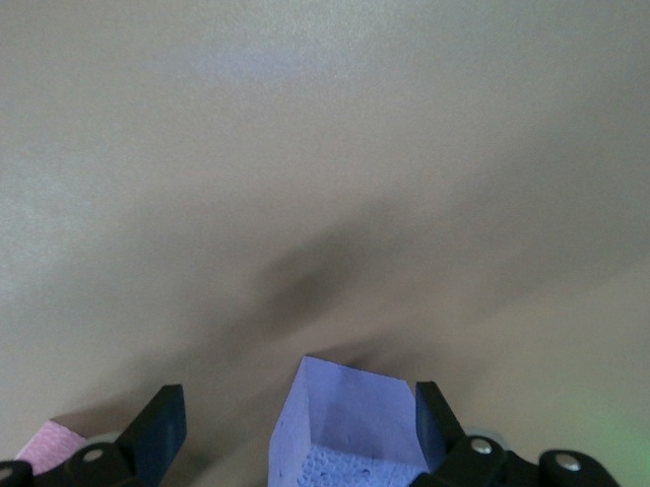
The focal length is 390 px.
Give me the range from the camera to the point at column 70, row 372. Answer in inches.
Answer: Somewhere near 7.7 inches.
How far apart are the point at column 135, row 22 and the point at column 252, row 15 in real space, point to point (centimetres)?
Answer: Roughly 4.6 centimetres.
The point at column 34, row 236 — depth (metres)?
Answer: I'd estimate 0.175 metres.
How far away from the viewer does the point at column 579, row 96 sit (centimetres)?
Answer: Around 17.7 centimetres.
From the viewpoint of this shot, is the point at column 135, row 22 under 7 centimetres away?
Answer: No
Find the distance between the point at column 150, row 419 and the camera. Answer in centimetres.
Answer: The depth is 12.2 centimetres.
